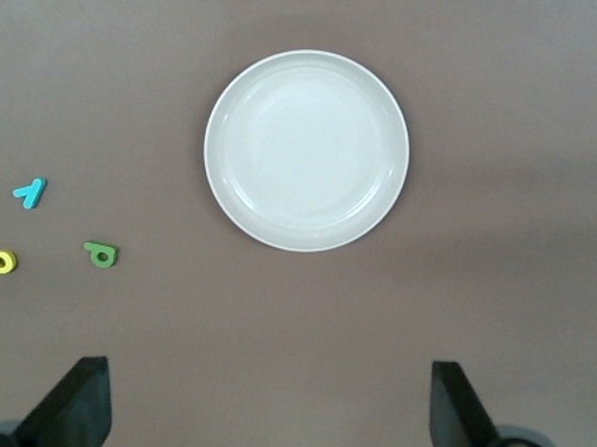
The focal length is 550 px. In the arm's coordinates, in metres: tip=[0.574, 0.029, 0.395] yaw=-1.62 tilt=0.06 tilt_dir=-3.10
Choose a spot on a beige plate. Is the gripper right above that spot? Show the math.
Beige plate: pixel (305, 151)
Where the gripper would land: (294, 166)
Gap right in the image: about 0.011 m
Gap up in the image: about 0.015 m
Image right, in the arm's axes = (cos(yaw), sin(yaw)) = (cos(-1.62), sin(-1.62)) = (-0.049, -0.999)
Image up, in the arm's axes = (-sin(yaw), cos(yaw)) = (0.999, -0.049)
Move = gap right * image right + gap up * image up = 0.011 * (-0.049, -0.999) + 0.015 * (0.999, -0.049) = (0.014, -0.012) m
New position = tip + move = (0.574, 0.029) + (0.014, -0.012) = (0.588, 0.017) m
Length of the move = sqrt(0.014^2 + (-0.012)^2) = 0.018 m
Lined up (within 0.02 m)? 0.018 < 0.02, so yes
